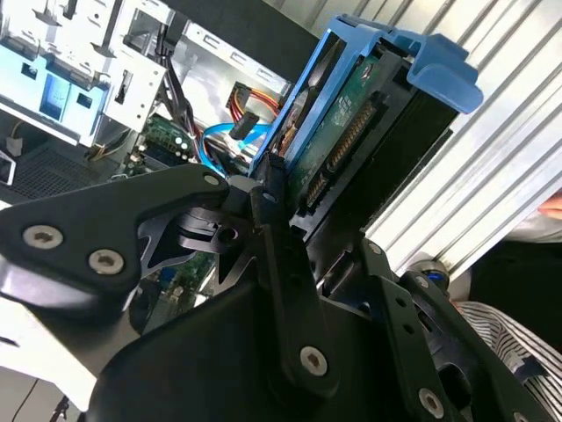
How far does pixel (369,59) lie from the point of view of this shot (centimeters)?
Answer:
Roughly 12.2 centimeters.
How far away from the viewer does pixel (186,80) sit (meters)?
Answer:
Roughly 0.428 meters.
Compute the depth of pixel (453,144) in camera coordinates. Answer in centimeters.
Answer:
Roughly 46.0 centimeters.
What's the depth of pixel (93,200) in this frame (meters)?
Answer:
Roughly 0.079 meters.
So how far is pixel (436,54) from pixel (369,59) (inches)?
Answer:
Roughly 1.2 inches.
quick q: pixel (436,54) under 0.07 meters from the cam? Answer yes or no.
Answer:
No.
